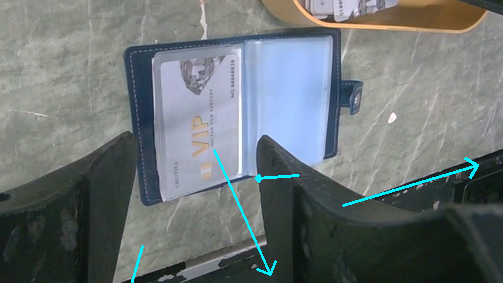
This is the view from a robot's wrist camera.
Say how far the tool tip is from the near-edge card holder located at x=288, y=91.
approx 10.3 centimetres
